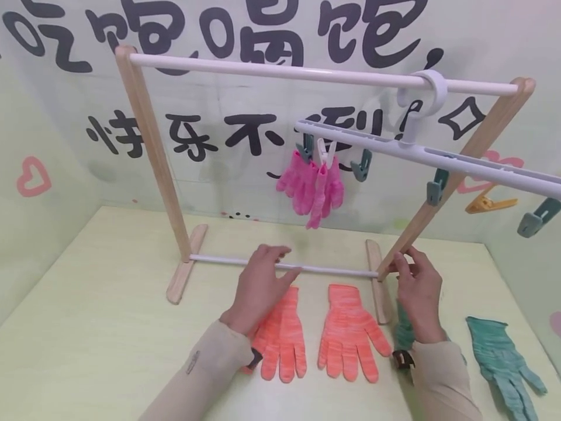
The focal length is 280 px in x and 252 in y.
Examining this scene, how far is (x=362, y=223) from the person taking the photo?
724mm

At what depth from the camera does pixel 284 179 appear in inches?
23.44

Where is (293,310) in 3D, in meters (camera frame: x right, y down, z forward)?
(0.025, 0.217, 0.555)

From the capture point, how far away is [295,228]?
0.737 metres

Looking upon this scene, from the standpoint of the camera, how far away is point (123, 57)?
29.6 cm

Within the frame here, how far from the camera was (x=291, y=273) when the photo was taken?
0.480m

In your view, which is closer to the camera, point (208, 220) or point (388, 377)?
point (388, 377)

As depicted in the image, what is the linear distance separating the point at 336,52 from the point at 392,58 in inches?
3.31

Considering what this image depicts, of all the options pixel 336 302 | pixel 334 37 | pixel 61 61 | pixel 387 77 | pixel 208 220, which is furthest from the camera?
pixel 208 220

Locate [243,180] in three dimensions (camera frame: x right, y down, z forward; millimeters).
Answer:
(-81, -74, 617)

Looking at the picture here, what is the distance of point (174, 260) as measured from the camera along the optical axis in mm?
615

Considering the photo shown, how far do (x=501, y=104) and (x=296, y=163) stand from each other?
12.16 inches

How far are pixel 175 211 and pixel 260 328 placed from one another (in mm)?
287

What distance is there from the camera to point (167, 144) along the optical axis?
0.551 m

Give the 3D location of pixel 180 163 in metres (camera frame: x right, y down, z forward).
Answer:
(-0.211, -0.110, 0.584)

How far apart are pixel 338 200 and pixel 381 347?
307 millimetres

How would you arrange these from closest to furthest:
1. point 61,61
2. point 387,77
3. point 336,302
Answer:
1. point 387,77
2. point 61,61
3. point 336,302

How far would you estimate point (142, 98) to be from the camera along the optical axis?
13.26 inches

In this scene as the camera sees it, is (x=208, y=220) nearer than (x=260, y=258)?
No

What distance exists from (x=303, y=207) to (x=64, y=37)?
0.489 meters

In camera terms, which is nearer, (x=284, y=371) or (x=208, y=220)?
(x=284, y=371)

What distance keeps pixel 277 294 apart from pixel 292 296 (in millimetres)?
154

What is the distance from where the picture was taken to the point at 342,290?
595mm
